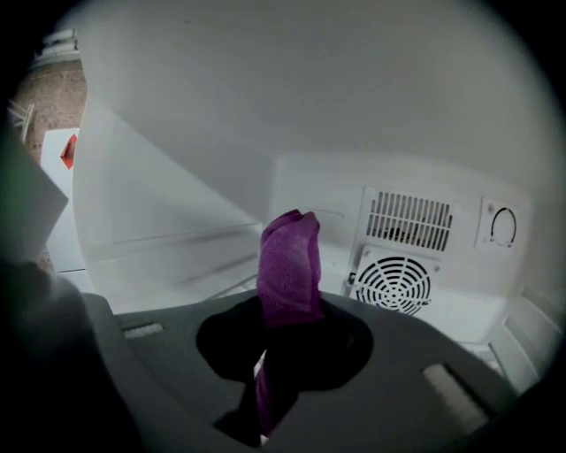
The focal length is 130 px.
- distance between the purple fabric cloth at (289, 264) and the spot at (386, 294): 4.2 in.
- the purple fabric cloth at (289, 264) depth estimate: 3.6 in.
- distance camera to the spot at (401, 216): 4.0 in.
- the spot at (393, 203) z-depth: 4.1 in.
